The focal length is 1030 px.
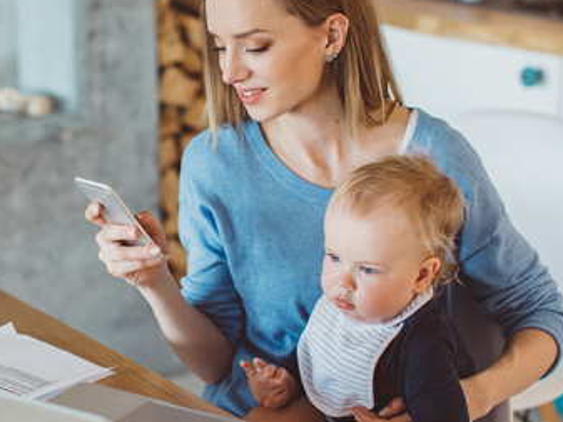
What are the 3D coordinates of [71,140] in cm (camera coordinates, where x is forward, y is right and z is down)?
(281, -58, -19)

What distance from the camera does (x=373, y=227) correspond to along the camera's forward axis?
130 centimetres

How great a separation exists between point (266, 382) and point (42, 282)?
158cm

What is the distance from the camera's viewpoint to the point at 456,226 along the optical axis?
4.48 feet

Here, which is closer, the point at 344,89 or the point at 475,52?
the point at 344,89

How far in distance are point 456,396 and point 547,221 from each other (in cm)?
79

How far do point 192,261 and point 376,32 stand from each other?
0.45m

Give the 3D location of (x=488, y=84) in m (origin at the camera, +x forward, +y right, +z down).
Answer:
(2.85, 0.56, -0.35)

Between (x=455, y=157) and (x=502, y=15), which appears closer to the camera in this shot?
(x=455, y=157)

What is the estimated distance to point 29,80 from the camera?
288 cm

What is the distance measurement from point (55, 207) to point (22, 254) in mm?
159

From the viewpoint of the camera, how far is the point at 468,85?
290cm

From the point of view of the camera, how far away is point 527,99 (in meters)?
2.76

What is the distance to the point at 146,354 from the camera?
3.13 metres

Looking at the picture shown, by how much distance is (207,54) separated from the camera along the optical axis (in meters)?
1.57

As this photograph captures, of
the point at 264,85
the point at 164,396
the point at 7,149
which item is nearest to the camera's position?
the point at 164,396

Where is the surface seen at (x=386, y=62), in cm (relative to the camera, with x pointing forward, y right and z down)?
(156, 16, -22)

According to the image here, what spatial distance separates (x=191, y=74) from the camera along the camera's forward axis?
3.07 m

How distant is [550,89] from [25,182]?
55.5 inches

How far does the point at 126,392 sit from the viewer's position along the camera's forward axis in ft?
3.95

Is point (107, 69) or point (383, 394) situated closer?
point (383, 394)

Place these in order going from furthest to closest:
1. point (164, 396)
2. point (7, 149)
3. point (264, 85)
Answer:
1. point (7, 149)
2. point (264, 85)
3. point (164, 396)

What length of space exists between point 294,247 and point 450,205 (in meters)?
0.28
